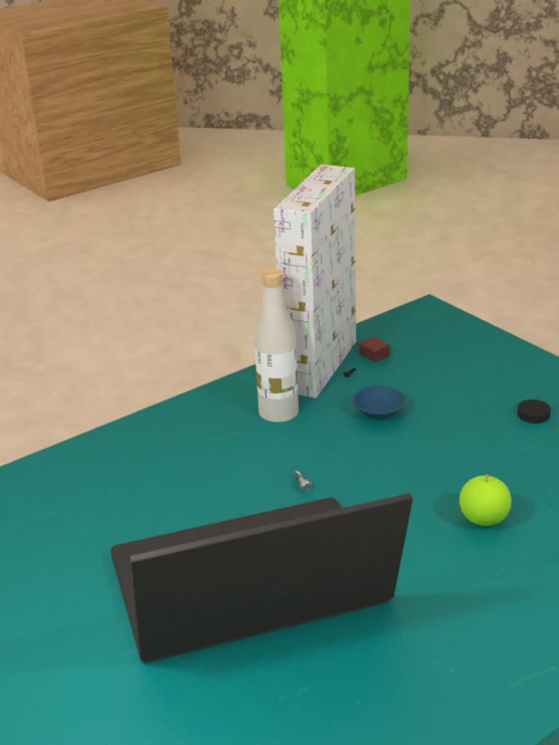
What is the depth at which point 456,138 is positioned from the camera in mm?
4756

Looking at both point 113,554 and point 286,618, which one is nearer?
point 286,618

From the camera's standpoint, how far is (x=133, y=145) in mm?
4440

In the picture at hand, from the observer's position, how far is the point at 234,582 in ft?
3.849

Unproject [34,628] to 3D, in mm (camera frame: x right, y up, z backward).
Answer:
(-285, -298, -1286)

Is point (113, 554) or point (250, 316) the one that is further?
point (250, 316)

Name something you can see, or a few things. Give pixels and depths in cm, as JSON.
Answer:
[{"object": "bowl", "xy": [379, 401], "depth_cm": 167.5}, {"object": "bolt", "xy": [303, 482], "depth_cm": 148.7}]

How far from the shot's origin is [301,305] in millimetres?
1625

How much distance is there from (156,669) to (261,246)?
2751 millimetres

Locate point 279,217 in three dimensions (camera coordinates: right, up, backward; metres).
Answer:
(-0.001, 0.220, -1.566)

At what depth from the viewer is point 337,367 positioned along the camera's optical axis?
5.813ft

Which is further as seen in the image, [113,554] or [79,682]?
[113,554]

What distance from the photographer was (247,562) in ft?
3.790

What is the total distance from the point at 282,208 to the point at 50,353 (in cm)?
183.6

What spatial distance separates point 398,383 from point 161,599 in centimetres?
68.6

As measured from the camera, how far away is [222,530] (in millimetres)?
1410

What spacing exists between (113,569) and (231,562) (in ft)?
0.910

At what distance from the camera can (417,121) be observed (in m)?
4.786
